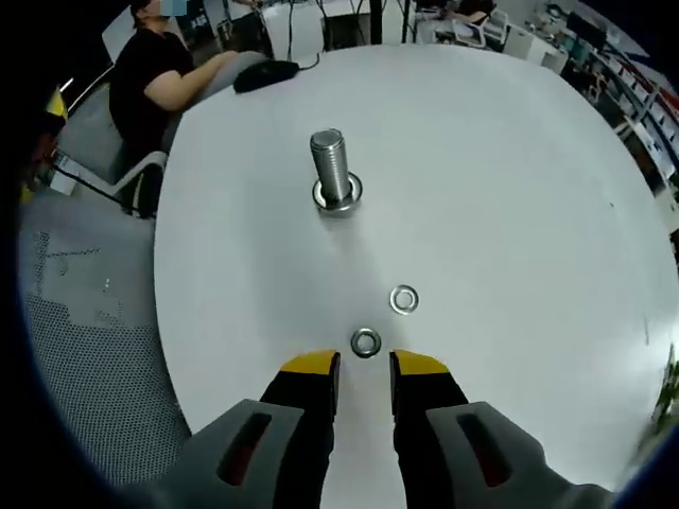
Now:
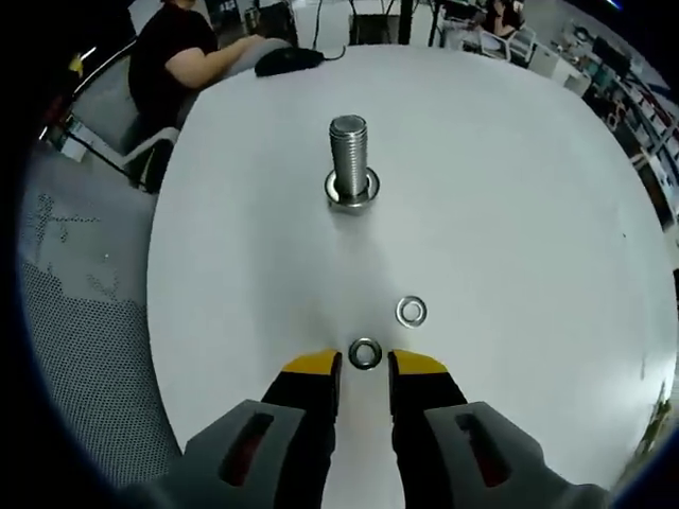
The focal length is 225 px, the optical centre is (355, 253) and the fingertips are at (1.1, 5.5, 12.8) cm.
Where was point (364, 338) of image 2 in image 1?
[364, 328]
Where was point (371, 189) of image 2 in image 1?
[355, 192]
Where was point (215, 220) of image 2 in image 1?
[214, 235]
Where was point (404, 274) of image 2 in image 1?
[395, 267]
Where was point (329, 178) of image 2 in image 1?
[315, 187]
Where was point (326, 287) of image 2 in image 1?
[323, 287]
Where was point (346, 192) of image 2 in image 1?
[332, 197]
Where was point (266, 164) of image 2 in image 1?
[255, 179]
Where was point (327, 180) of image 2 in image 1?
[314, 189]
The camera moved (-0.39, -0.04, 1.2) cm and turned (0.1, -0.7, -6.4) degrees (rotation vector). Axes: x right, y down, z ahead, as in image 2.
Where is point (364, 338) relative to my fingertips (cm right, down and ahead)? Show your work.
Same point in image 1: (364, 328)
Lens distortion: small
Without the rotation = (364, 328) rotated by (-0.1, 0.7, 6.4) degrees = (358, 329)
Disparity in y = 329 - 338 = -9 px, too small to triangulate
Depth: about 12.8 cm
Right of the camera: about 0.5 cm
Down from the camera: about 5.1 cm
Offset = (right, down, depth) - fingertips = (0.5, 5.1, 12.8) - (1.1, 5.5, 12.8) = (-0.6, -0.4, 0.0) cm
Between the fingers? yes
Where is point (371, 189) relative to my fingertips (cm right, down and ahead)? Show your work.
Same point in image 1: (355, 192)
Lens distortion: small
Without the rotation = (355, 192) rotated by (-0.1, 0.7, 6.4) degrees = (365, 193)
Disparity in x = 365 - 371 = -6 px, too small to triangulate
Depth: about 14.3 cm
Right of the camera: about 1.1 cm
Down from the camera: about -4.2 cm
Offset = (right, down, depth) - fingertips = (1.1, -4.2, 14.3) - (1.1, 5.5, 12.8) = (0.0, -9.7, 1.5) cm
Between the fingers? no
